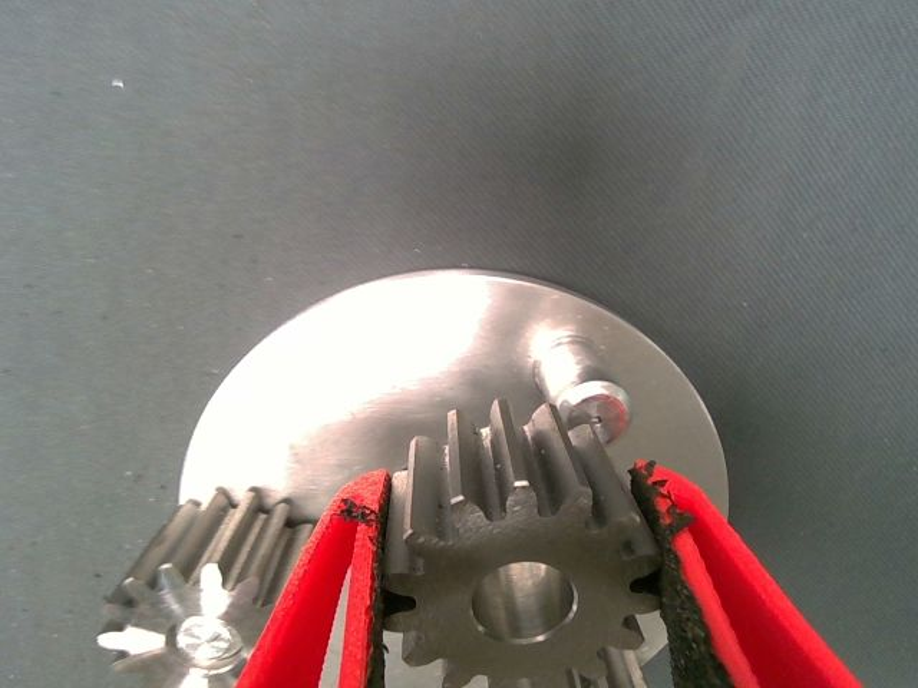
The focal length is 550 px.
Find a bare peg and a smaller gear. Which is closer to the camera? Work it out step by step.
Bare peg: pixel (583, 384), depth ≈ 11.2 cm
Smaller gear: pixel (508, 572), depth ≈ 8.5 cm
Comparison: 8.5 < 11.2
Closer: smaller gear
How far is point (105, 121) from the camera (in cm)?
11.3
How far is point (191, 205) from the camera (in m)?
0.119
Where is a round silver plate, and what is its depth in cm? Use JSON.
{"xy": [400, 373], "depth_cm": 12.7}
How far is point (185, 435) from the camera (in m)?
0.136
